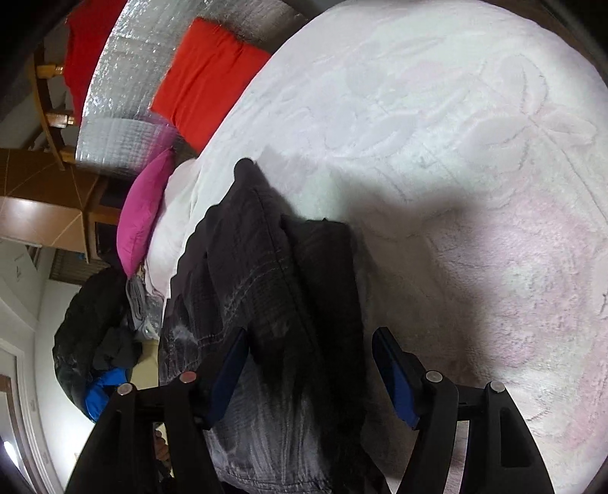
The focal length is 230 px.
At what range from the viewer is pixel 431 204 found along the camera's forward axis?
0.11 meters

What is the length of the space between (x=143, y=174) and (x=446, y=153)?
883mm

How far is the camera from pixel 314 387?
98mm

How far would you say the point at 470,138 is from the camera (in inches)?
3.54

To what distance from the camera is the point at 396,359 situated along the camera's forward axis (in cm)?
8.5

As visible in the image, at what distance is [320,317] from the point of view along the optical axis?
12.1 centimetres

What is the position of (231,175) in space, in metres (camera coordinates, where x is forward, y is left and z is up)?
(0.327, 0.118, 0.140)

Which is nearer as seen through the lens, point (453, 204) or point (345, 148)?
point (453, 204)

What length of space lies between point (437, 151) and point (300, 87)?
217 millimetres

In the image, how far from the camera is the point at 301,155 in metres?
0.20

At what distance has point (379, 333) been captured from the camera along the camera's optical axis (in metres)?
0.10

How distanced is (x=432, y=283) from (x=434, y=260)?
0.01 m

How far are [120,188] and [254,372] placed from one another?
1.23 m

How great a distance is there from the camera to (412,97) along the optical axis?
0.387 ft

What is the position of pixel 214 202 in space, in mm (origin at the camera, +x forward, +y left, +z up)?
(371, 162, 111)

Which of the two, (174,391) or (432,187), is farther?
(432,187)

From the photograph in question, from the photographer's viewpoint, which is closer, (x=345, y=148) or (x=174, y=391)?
(x=174, y=391)

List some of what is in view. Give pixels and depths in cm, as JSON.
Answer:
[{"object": "dark jeans", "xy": [288, 289], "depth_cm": 12.5}, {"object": "blanket", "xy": [456, 152], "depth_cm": 9.7}]
